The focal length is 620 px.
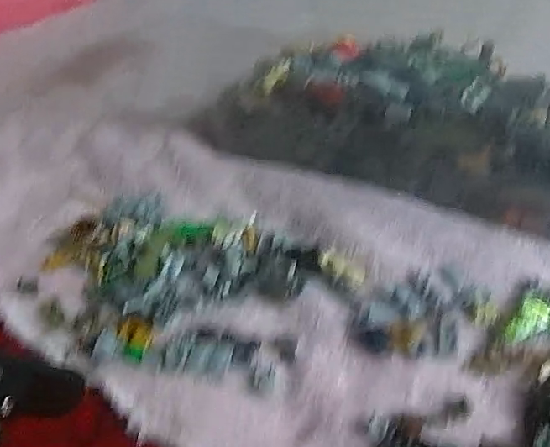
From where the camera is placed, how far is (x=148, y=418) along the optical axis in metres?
0.217

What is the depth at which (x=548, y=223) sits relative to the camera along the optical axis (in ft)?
0.937

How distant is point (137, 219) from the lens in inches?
12.36

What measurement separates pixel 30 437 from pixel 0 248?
123 mm

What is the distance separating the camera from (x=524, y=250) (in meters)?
0.286

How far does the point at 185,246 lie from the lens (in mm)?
298

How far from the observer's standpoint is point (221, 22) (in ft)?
1.042

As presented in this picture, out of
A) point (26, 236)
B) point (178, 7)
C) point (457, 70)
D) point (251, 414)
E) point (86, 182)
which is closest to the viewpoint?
point (251, 414)

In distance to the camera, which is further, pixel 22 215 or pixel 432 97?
pixel 22 215

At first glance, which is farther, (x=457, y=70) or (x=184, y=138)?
(x=184, y=138)

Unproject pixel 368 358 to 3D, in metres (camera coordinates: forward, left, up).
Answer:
(0.240, -0.037, -0.052)

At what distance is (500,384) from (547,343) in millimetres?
30

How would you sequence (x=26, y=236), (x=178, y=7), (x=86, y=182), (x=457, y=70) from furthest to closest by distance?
(x=178, y=7)
(x=86, y=182)
(x=26, y=236)
(x=457, y=70)

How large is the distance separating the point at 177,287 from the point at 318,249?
6.6 cm

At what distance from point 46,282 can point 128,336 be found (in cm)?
6.1

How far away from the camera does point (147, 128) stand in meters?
0.390

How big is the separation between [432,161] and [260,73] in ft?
0.326

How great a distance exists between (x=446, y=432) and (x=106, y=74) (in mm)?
380

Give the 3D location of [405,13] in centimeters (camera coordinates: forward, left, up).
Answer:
(26.2, -5.7, 9.4)

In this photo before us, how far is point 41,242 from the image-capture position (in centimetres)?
30.8

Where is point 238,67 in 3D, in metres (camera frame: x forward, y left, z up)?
(0.331, 0.019, 0.085)

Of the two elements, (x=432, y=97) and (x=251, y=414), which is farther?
(x=432, y=97)

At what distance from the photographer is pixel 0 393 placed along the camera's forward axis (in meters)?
0.152
